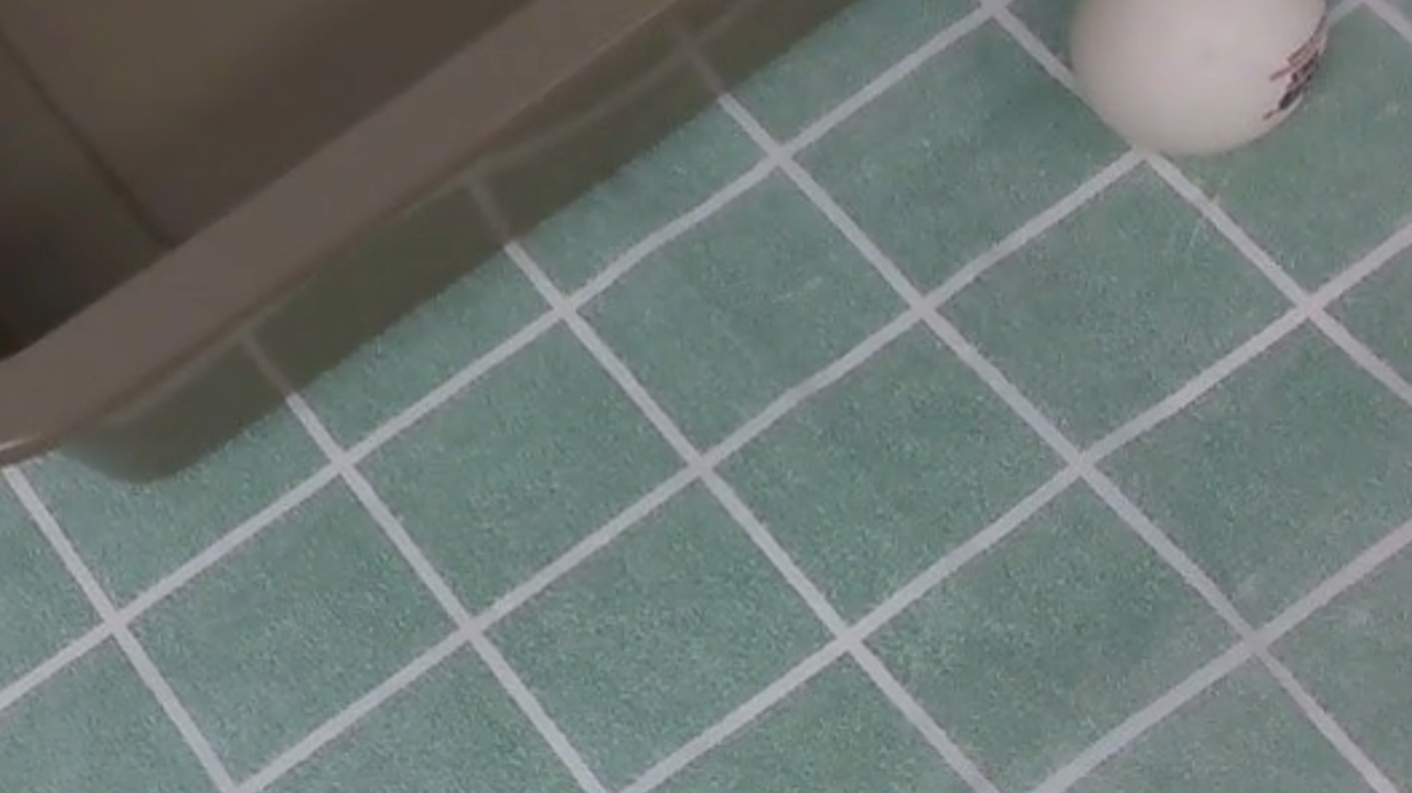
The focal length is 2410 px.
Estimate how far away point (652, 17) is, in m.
0.342
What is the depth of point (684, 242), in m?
0.428
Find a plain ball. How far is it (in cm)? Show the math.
Position in the image: (1198, 14)
Edges: (1070, 32), (1324, 32)
Span in the image = 1324 − 1070 = 254 px
Actual span ≈ 4.0 cm
Distance from the camera = focal length × actual span / span in the image = 2410 × 4.0 / 254 = 38.0 cm
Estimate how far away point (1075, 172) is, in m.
0.422
